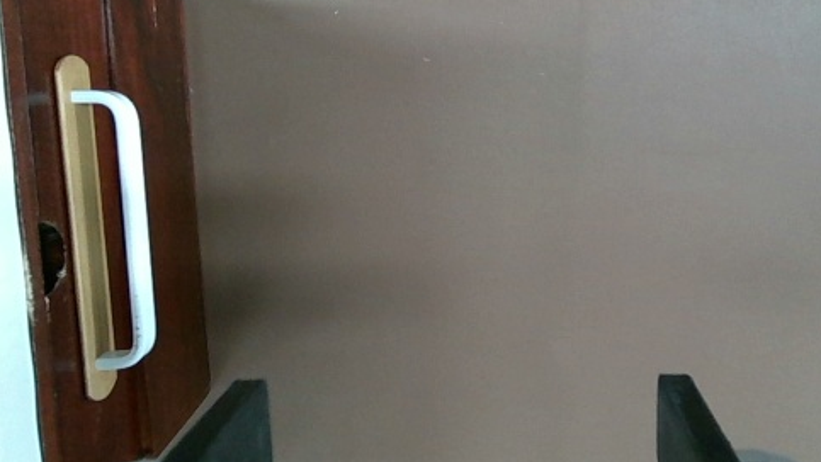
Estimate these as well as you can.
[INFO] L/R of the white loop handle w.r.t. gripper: left
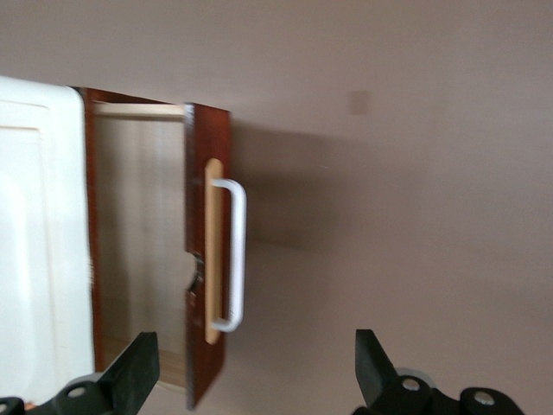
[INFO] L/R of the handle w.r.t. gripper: left
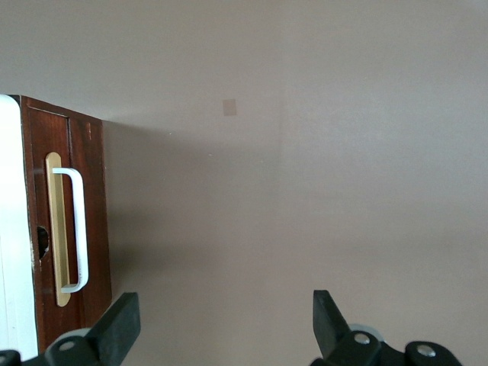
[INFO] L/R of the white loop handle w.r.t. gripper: left
